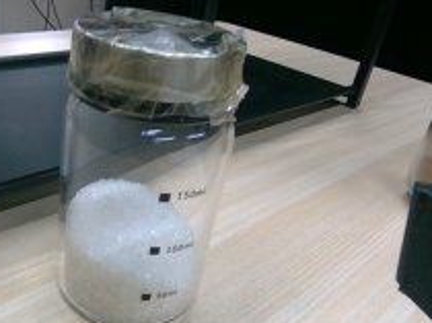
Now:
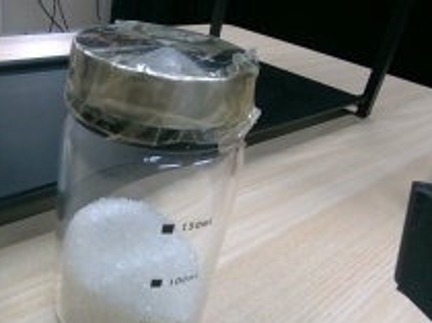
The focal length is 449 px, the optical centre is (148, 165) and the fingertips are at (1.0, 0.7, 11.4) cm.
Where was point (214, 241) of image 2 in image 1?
[207, 217]
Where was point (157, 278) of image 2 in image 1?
[155, 246]
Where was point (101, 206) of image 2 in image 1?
[101, 186]
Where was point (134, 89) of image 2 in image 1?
[132, 66]
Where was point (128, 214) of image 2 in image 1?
[127, 193]
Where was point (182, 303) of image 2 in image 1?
[178, 271]
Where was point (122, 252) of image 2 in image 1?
[122, 226]
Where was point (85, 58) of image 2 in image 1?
[86, 39]
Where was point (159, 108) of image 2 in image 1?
[155, 82]
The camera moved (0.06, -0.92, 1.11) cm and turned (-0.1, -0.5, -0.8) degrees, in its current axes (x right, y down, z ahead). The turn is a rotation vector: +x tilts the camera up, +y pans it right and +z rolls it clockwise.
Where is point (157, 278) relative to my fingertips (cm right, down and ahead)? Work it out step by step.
Same point in image 1: (155, 246)
Lens distortion: small
Corrected for the turn = (155, 246) rotated by (0.1, 0.5, 0.8) degrees = (158, 245)
Shift in y = 245 - 278 = -33 px
Pixels from centre = 245 - 165 = 80 px
Depth = (focal length · move down - pixels from centre · move ahead) / shift = (449 · (-0.92) - 80 · 1.11) / (-33) = (-413.08 - 88.8) / (-33) = -501.88 / (-33) = 15.2 cm
Right of the camera = (x - centre x) · depth / focal length = (157 - 148) · 15.2 / 449 = 0.3 cm
Down from the camera = (y - centre y) · depth / focal length = (278 - 165) · 15.2 / 449 = 3.8 cm
Offset = (right, down, depth) - fingertips = (0.3, 3.8, 15.2) - (1.0, 0.7, 11.4) = (-0.7, 3.1, 3.8) cm
Between the fingers? no
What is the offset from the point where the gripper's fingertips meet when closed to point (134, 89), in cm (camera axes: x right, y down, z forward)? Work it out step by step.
Same point in image 1: (132, 66)
Lens distortion: small
Corrected for the turn = (132, 66) rotated by (0.1, 0.5, 0.8) degrees = (137, 65)
Shift in y = 65 - 89 = -24 px
Pixels from centre = 65 - 165 = -100 px
Depth = (focal length · move down - pixels from centre · move ahead) / shift = (449 · (-0.92) - (-100) · 1.11) / (-24) = (-413.08 - (-111)) / (-24) = -302.08 / (-24) = 12.6 cm
Right of the camera = (x - centre x) · depth / focal length = (134 - 148) · 12.6 / 449 = -0.4 cm
Down from the camera = (y - centre y) · depth / focal length = (89 - 165) · 12.6 / 449 = -2.1 cm
Offset = (right, down, depth) - fingertips = (-0.4, -2.1, 12.6) - (1.0, 0.7, 11.4) = (-1.4, -2.8, 1.2) cm
Between the fingers? no
